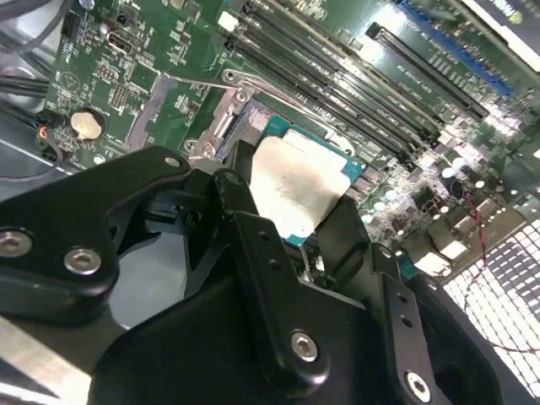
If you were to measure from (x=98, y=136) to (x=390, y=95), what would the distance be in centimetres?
19.5

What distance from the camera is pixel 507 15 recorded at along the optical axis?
0.407ft

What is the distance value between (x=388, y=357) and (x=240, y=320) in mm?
33

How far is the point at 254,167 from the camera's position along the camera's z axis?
13.9 cm

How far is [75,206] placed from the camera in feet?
0.232

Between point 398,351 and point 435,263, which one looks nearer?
point 398,351

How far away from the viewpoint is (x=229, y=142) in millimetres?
227

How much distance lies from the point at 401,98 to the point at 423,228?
0.368ft

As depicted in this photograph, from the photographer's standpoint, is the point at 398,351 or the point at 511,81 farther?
the point at 511,81

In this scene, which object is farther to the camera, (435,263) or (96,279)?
(435,263)

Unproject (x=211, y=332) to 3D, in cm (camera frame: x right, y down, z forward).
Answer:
(-1.1, 2.6, 6.5)

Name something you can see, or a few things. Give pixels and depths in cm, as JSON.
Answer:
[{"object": "thin retention lever", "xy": [290, 103], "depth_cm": 21.4}]

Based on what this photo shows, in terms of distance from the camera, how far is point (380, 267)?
0.110 m

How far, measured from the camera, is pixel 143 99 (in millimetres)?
218

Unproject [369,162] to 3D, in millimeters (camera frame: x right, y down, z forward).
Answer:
(72, -27, 238)

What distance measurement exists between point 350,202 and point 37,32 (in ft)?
0.725

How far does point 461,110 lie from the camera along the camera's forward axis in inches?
8.22

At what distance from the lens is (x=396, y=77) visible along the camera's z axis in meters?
0.204
